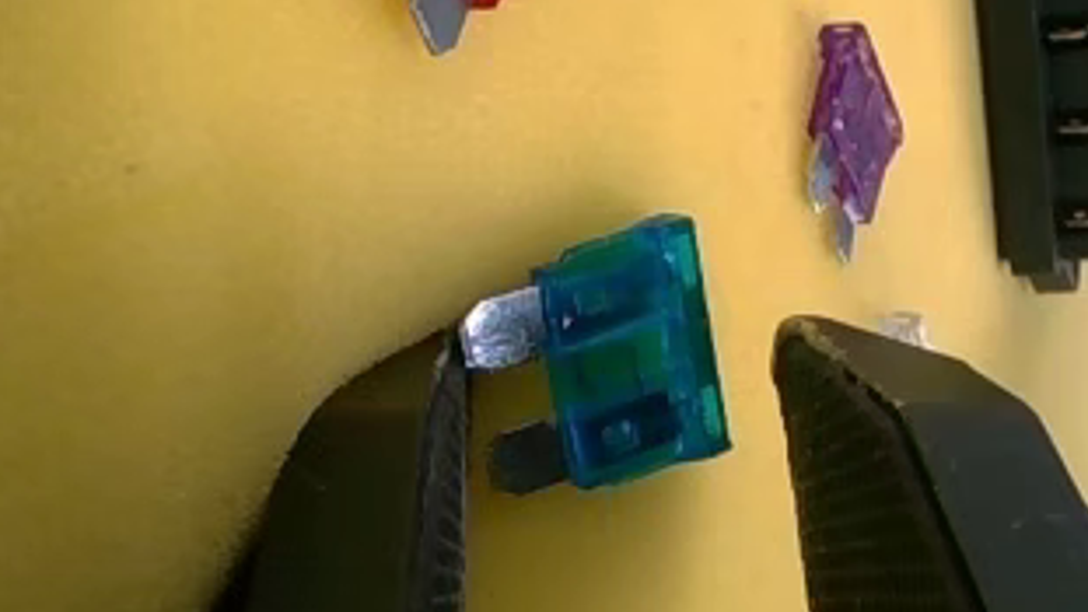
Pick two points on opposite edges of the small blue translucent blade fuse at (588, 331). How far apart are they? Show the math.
Actual size ≈ 1.6 cm
Opposite edges: (570, 252), (624, 480)
Size in pixels = √((624 − 570)² + (480 − 252)²) = 234 px
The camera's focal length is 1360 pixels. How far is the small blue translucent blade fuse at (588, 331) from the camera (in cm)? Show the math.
Depth = focal length × actual size / size in pixels = 1360 × 1.6 / 234 = 9.3 cm
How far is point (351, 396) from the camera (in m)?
0.08
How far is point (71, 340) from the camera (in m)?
0.06
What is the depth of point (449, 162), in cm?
8.9
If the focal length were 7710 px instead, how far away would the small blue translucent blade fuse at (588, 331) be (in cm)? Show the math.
Depth = focal length × actual size / size in pixels = 7710 × 1.6 / 234 = 52.7 cm
